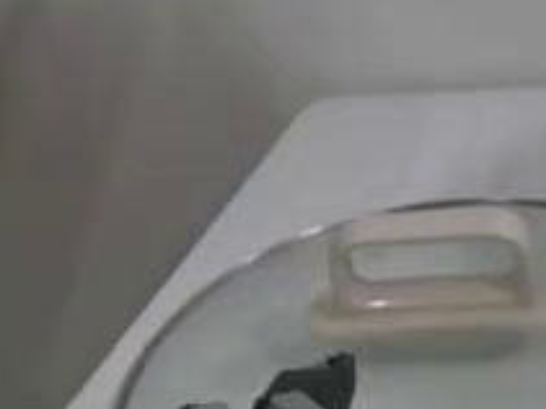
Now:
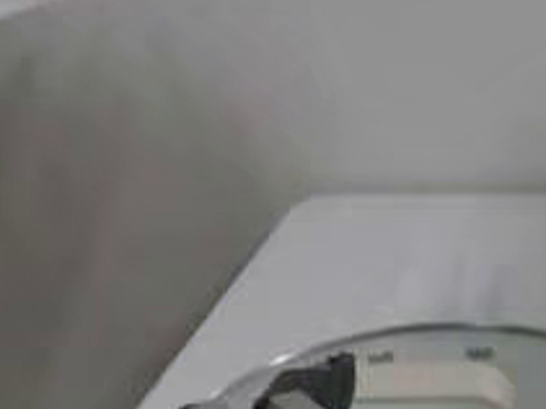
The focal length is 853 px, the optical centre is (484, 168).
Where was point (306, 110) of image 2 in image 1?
[313, 13]
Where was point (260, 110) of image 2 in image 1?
[267, 15]
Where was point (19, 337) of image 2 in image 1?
[40, 253]
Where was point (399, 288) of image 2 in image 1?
[412, 174]
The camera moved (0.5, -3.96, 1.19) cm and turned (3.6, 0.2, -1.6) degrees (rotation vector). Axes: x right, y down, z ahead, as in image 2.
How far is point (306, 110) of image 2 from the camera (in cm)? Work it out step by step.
Same point in image 1: (313, 13)
Lens distortion: small
With the camera's turn undone = (313, 13) rotated by (-3.6, -0.2, 1.6) degrees = (315, 63)
Disparity in y = 63 - 110 = -47 px
Pixels from centre = 63 - 168 = -105 px
Depth = (focal length * move down - pixels from centre * move ahead) / disparity = (853 * (-3.96) - (-105) * 1.19) / (-47) = (-3377.88 - (-124.95)) / (-47) = -3252.93 / (-47) = 69.2 cm
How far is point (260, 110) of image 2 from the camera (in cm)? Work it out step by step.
Same point in image 1: (267, 15)
Lens distortion: small
With the camera's turn undone = (267, 15) rotated by (-3.6, -0.2, 1.6) degrees = (269, 64)
Disparity in y = 64 - 110 = -46 px
Pixels from centre = 64 - 168 = -104 px
Depth = (focal length * move down - pixels from centre * move ahead) / disparity = (853 * (-3.96) - (-104) * 1.19) / (-46) = (-3377.88 - (-123.76)) / (-46) = -3254.12 / (-46) = 70.7 cm
